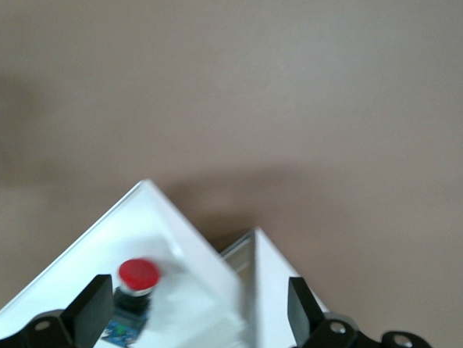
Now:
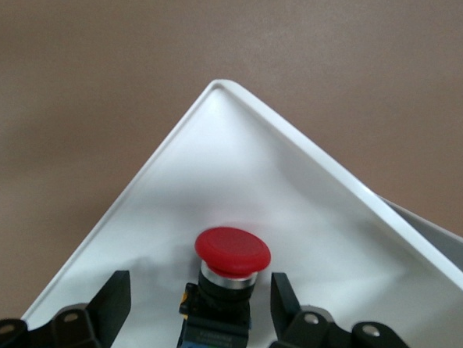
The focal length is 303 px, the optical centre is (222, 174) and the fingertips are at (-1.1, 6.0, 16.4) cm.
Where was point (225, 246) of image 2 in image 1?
[133, 273]
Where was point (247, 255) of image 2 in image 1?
[144, 278]
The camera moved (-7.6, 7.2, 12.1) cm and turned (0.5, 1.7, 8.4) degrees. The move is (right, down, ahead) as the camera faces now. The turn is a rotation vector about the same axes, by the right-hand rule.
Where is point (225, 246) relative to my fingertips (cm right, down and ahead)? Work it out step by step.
Same point in image 1: (133, 273)
Lens distortion: small
With the camera's turn undone = (133, 273) rotated by (-0.5, -1.7, -8.4) degrees = (139, 290)
Parallax in x = 139 - 225 = -86 px
Pixels from centre = 139 - 222 = -83 px
Depth = (focal length * move right - pixels from centre * move ahead) / parallax = (303 * (-7.6) - (-83) * 12.1) / (-86) = (-2302.8 - (-1004.3)) / (-86) = -1298.5 / (-86) = 15.1 cm
Right of the camera = (x - centre x) * depth / focal length = (225 - 222) * 15.1 / 303 = 0.1 cm
Down from the camera = (y - centre y) * depth / focal length = (246 - 174) * 15.1 / 303 = 3.6 cm
Offset = (right, down, depth) - fingertips = (0.1, 3.6, 15.1) - (-1.1, 6.0, 16.4) = (1.2, -2.4, -1.3) cm
Would the fingertips close on that exact spot? no
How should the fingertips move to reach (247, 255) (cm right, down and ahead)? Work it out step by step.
Same point in image 1: (144, 278)
Lens distortion: small
With the camera's turn undone = (144, 278) rotated by (-0.5, -1.7, -8.4) degrees = (151, 293)
Parallax in x = 151 - 247 = -96 px
Pixels from centre = 151 - 222 = -71 px
Depth = (focal length * move right - pixels from centre * move ahead) / parallax = (303 * (-7.6) - (-71) * 12.1) / (-96) = (-2302.8 - (-859.1)) / (-96) = -1443.7 / (-96) = 15.0 cm
Right of the camera = (x - centre x) * depth / focal length = (247 - 222) * 15.0 / 303 = 1.2 cm
Down from the camera = (y - centre y) * depth / focal length = (255 - 174) * 15.0 / 303 = 4.0 cm
Offset = (right, down, depth) - fingertips = (1.2, 4.0, 15.0) - (-1.1, 6.0, 16.4) = (2.3, -2.0, -1.4) cm
Would the fingertips close on that exact spot? no
